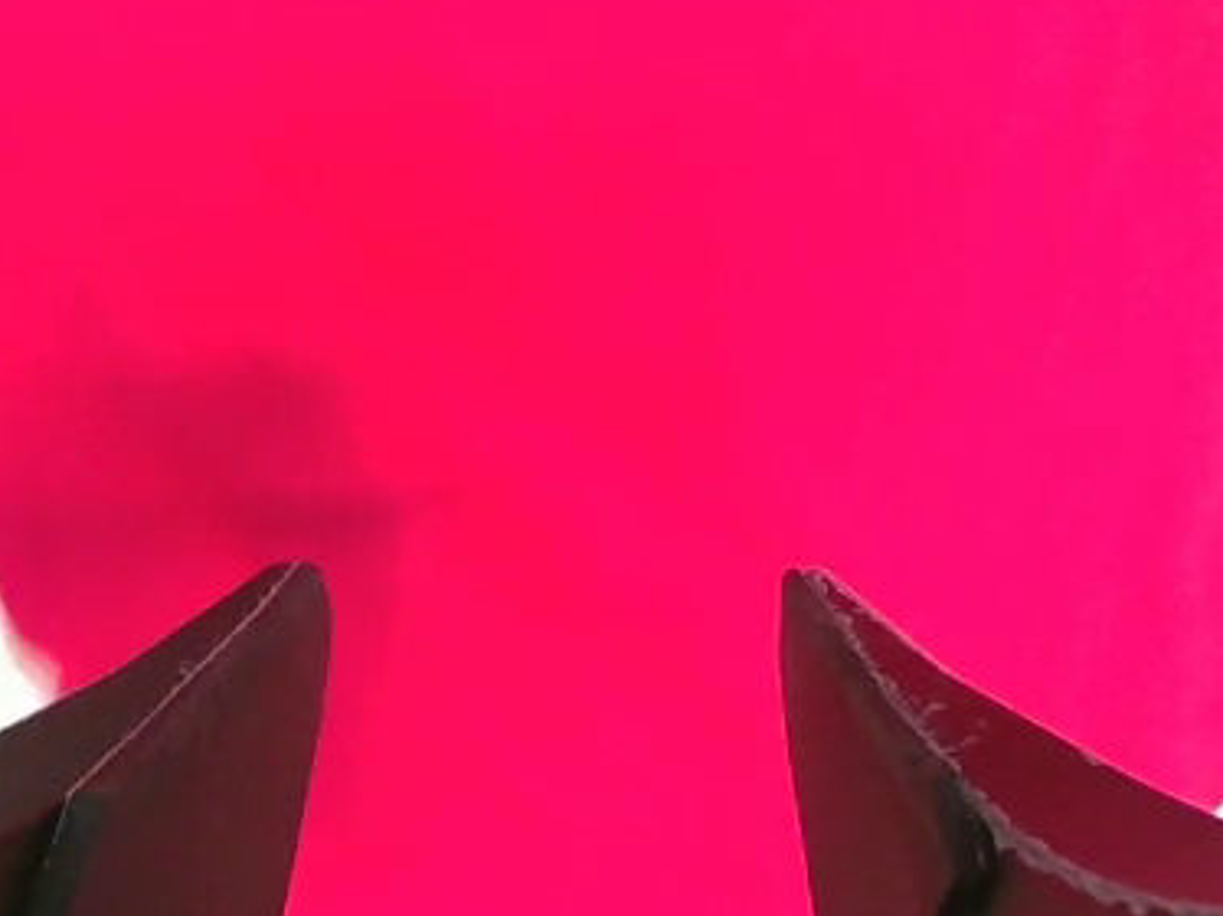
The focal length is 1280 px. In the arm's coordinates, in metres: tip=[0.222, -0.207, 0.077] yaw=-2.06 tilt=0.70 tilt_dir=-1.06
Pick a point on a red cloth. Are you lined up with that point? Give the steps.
Red cloth: at (567, 112)
Going straight down, the gripper lands at: (400, 442)
Gap right in the picture ≈ 0.028 m
Gap up in the picture ≈ 0.051 m
Picture right, in the arm's axes = (cos(yaw), sin(yaw)) = (cos(-2.06), sin(-2.06)) = (-0.470, -0.883)
Picture up, in the arm's axes = (-sin(yaw), cos(yaw)) = (0.883, -0.470)
Move = gap right × picture right + gap up × picture up = 0.028 × (-0.470, -0.883) + 0.051 × (0.883, -0.470) = (0.032, -0.049) m
Goal = tip + move = (0.222, -0.207) + (0.032, -0.049) = (0.254, -0.256) m
Length of the move = √(0.032² + (-0.049)²) = 0.059 m
Lined up (within 0.02 m)? 0.059 ≥ 0.02, so no
